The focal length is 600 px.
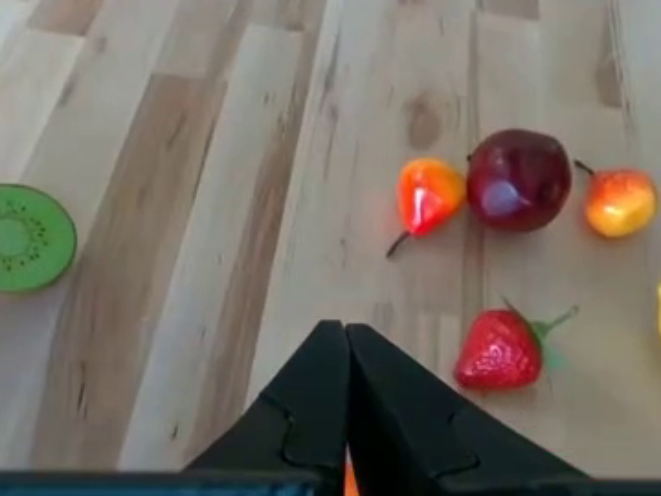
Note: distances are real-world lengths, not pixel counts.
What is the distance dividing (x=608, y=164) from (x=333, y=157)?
0.485 ft

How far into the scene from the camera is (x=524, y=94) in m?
0.348

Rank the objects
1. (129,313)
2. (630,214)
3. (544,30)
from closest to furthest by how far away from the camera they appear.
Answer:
(129,313), (630,214), (544,30)

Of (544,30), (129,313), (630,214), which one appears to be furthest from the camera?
(544,30)

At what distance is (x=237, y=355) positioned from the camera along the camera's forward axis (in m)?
0.252

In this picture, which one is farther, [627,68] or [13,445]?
[627,68]

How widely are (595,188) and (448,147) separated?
7.4 centimetres

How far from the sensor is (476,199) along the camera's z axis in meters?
0.281

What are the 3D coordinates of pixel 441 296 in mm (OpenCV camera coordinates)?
(50, 22, 278)

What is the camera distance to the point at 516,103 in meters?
0.343

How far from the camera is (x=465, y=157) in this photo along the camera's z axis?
1.049 feet

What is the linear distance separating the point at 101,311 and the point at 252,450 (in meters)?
0.214

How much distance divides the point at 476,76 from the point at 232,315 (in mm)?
202

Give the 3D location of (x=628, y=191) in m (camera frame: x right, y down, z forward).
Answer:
(0.137, -0.026, 0.285)

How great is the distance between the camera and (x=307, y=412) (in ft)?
0.230

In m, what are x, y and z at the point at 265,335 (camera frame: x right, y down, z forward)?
(-0.029, 0.038, 0.258)

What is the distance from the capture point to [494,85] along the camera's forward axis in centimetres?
34.8

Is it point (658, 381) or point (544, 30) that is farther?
point (544, 30)

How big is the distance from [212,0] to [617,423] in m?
0.314

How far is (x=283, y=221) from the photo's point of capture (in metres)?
0.288

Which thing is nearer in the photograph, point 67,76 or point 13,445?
point 13,445

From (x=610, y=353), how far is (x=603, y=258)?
5.0cm

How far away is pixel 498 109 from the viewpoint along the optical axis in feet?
1.115
